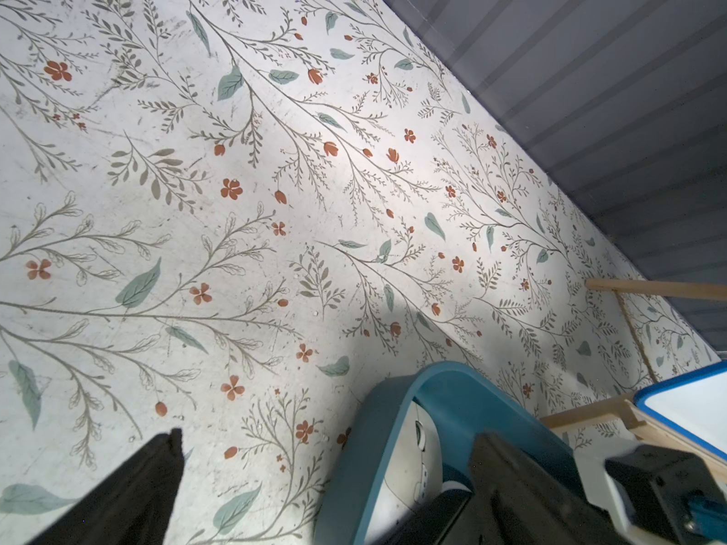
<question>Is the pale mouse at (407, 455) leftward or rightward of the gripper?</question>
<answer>Easy: right.</answer>
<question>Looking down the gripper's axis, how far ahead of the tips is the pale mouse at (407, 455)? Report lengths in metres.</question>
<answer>0.066 metres.</answer>
